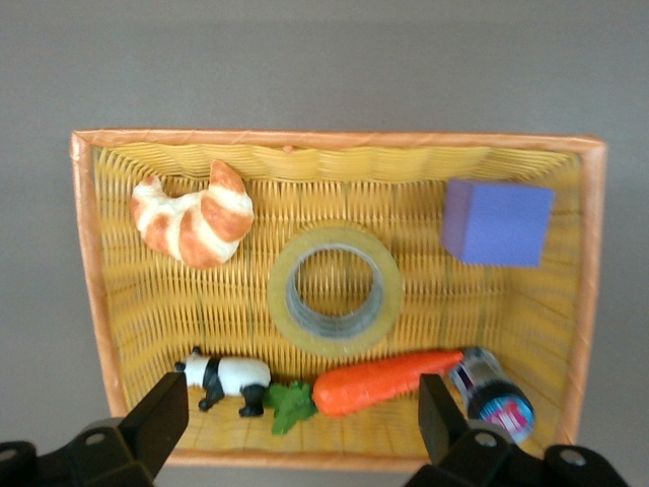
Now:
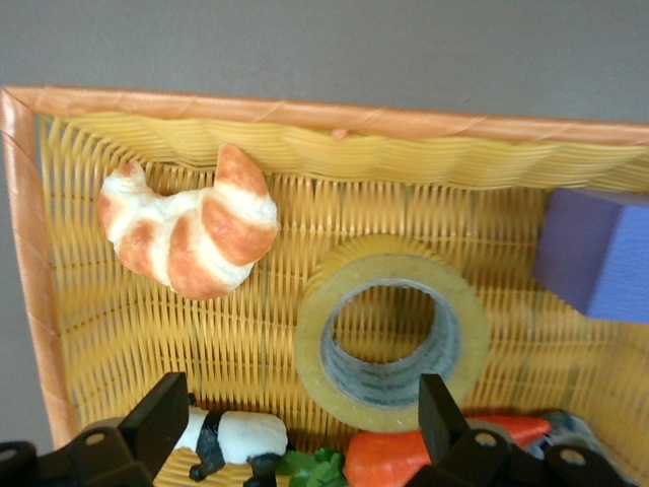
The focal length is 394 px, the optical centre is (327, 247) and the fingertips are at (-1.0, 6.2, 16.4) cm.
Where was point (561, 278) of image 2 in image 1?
[452, 241]
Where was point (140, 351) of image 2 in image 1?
[159, 314]
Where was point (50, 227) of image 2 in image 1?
[99, 221]
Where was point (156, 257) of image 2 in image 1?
[171, 238]
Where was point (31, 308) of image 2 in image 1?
[89, 276]
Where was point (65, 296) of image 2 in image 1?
[109, 269]
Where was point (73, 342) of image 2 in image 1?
[115, 302]
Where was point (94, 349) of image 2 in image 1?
[128, 309]
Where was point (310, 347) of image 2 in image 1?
[278, 296]
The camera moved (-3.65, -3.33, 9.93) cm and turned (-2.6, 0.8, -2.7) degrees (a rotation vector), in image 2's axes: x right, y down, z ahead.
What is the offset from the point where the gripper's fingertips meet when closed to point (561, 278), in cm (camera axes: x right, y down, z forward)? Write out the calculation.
Match in image 1: (452, 241)
Lens distortion: small
Without the rotation = (452, 241) rotated by (2.6, -0.8, 2.7) degrees = (447, 229)
Disparity in x = 447 - 561 = -114 px
Pixels from centre = 447 - 327 = 120 px
Depth = (focal length · move right - pixels from centre · move ahead) / disparity = (394 · (-3.65) - 120 · 9.93) / (-114) = (-1438.1 - 1191.6) / (-114) = -2629.7 / (-114) = 23.1 cm
Right of the camera = (x - centre x) · depth / focal length = (561 - 327) · 23.1 / 394 = 13.7 cm
Down from the camera = (y - centre y) · depth / focal length = (278 - 247) · 23.1 / 394 = 1.8 cm
From the fingertips = (right, down, depth) - fingertips = (13.7, 1.8, 23.1) - (-1.0, 6.2, 16.4) = (14.7, -4.4, 6.7) cm
If I closed now, would that point be between the fingertips? no
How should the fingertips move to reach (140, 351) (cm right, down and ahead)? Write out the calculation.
Match in image 1: (159, 314)
Lens distortion: small
Without the rotation = (159, 314) rotated by (2.6, -0.8, 2.7) degrees = (151, 288)
Disparity in y = 288 - 351 = -63 px
Pixels from centre = 288 - 247 = 41 px
Depth = (focal length · move down - pixels from centre · move ahead) / disparity = (394 · (-3.33) - 41 · 9.93) / (-63) = (-1312.02 - 407.13) / (-63) = -1719.15 / (-63) = 27.3 cm
Right of the camera = (x - centre x) · depth / focal length = (140 - 327) · 27.3 / 394 = -13.0 cm
Down from the camera = (y - centre y) · depth / focal length = (351 - 247) · 27.3 / 394 = 7.2 cm
From the fingertips = (right, down, depth) - fingertips = (-13.0, 7.2, 27.3) - (-1.0, 6.2, 16.4) = (-12.0, 1.0, 10.9) cm
If I closed now, would that point be between the fingertips? no
